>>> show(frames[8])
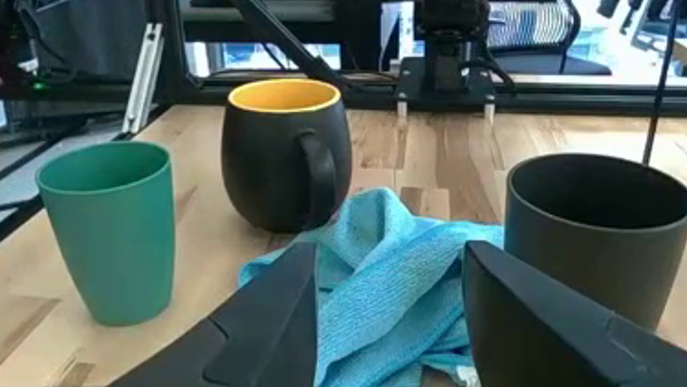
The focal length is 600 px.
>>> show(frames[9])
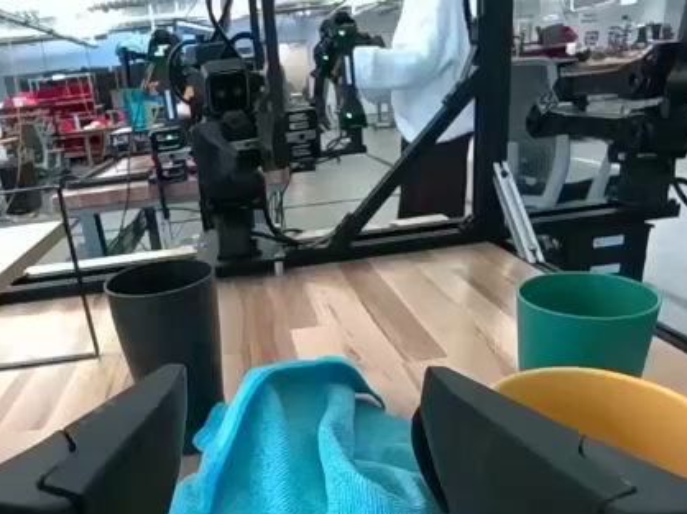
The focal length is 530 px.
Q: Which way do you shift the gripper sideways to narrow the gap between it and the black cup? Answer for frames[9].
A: left
